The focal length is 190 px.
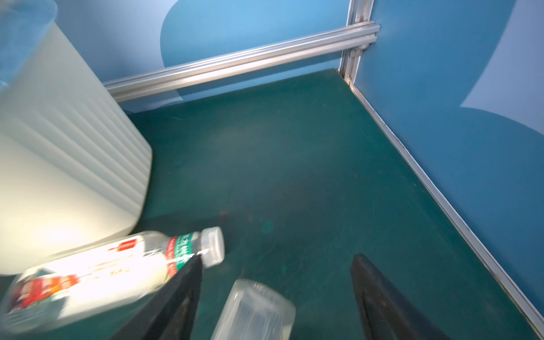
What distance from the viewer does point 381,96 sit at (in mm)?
392

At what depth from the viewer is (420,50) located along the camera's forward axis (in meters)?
0.29

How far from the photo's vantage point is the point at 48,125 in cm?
17.9

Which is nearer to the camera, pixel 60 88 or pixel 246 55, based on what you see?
pixel 60 88

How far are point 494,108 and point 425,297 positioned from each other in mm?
213

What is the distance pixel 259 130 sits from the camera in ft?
1.22

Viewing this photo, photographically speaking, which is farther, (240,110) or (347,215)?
(240,110)

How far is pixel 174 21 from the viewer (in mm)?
346

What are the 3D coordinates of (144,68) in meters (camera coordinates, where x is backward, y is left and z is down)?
(-0.390, 0.264, -0.169)

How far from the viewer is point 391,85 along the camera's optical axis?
1.179ft

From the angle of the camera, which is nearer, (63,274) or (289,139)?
(63,274)

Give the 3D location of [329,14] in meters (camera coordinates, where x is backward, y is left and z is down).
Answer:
(-0.389, -0.115, -0.270)

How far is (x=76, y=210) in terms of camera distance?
0.697 feet

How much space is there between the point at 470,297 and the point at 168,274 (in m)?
0.33

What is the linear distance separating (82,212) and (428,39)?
49.4 centimetres

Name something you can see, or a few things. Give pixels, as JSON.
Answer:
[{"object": "clear bare plastic bottle", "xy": [255, 309]}, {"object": "green-and-red neck band", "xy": [181, 252]}]

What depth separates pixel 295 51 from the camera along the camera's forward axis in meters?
0.39

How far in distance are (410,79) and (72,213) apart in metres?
0.50
